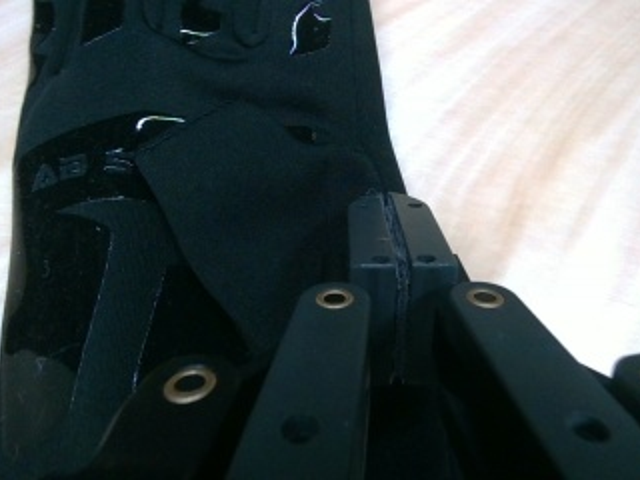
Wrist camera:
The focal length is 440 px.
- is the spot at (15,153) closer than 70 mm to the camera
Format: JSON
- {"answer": false}
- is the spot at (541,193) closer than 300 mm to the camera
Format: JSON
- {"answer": true}
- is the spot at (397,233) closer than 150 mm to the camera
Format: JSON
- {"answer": true}
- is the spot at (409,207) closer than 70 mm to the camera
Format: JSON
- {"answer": false}
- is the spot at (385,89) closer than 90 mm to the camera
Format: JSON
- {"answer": false}
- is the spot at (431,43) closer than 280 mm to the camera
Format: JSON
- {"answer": true}
